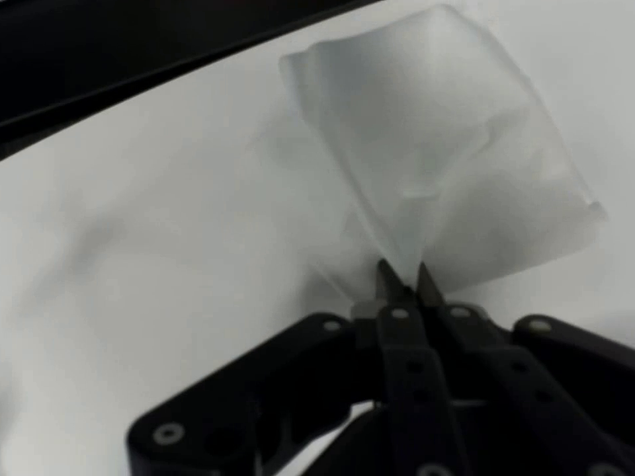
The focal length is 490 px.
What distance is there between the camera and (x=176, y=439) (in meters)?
0.08

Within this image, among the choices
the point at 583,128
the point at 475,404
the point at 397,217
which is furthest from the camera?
the point at 583,128

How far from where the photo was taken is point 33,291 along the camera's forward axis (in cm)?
20.5

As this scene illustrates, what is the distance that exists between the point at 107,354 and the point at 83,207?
2.47 inches

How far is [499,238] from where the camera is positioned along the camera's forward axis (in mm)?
167

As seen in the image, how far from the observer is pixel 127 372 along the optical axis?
0.651 ft

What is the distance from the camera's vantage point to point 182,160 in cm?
20.3

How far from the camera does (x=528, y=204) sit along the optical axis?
0.17 m

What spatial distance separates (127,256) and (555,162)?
0.17 meters

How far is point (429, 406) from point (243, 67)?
0.535 feet

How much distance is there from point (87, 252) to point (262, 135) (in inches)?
3.50

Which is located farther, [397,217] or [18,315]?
[18,315]

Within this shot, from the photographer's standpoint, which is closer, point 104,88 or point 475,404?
point 475,404

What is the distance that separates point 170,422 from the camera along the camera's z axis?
0.09 m

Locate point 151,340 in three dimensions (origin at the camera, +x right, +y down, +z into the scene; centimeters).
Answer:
(-6.8, 4.2, 19.9)

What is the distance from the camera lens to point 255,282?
19.7cm

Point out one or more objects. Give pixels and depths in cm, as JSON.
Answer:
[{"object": "paper towel", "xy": [447, 133], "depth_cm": 16.7}]

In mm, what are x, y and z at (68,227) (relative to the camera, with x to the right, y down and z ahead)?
(-106, -5, 206)
